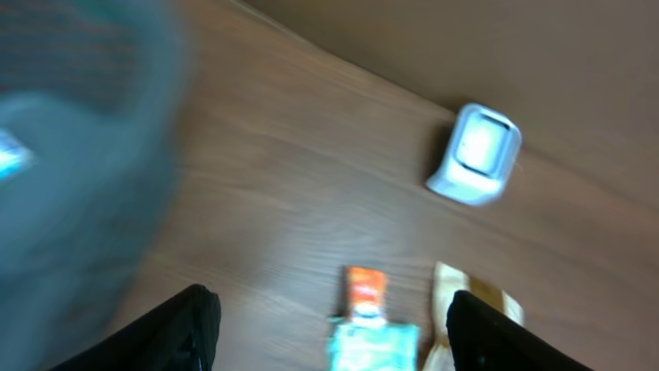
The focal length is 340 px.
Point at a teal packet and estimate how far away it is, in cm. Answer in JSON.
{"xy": [365, 348], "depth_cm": 43.8}
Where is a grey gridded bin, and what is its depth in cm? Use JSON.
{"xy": [93, 52], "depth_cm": 45.5}
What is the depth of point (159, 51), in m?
0.48
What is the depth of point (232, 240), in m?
0.45
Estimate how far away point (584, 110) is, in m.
0.47
